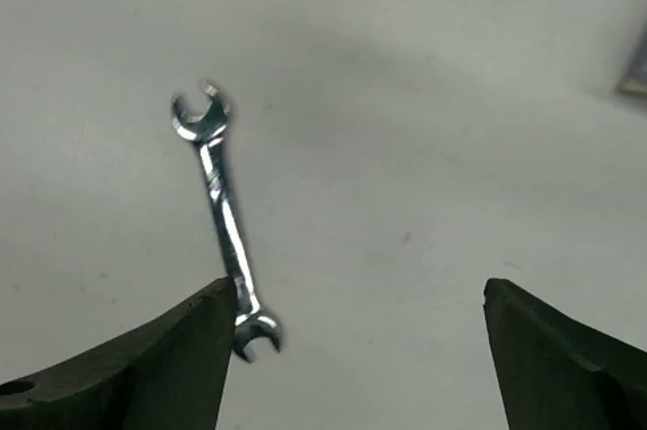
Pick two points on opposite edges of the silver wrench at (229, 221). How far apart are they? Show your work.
Actual size ≈ 12.7 cm
Opposite edges: (201, 113), (261, 338)
Size in pixels = √((261 − 201)² + (338 − 113)²) = 233 px
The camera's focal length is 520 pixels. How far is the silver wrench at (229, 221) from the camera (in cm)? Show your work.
Depth = focal length × actual size ÷ size in pixels = 520 × 12.7 ÷ 233 = 28.3 cm
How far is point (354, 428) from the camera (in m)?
0.316
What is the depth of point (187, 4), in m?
0.241
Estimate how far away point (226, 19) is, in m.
0.243
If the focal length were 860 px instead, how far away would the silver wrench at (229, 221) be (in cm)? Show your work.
Depth = focal length × actual size ÷ size in pixels = 860 × 12.7 ÷ 233 = 46.9 cm
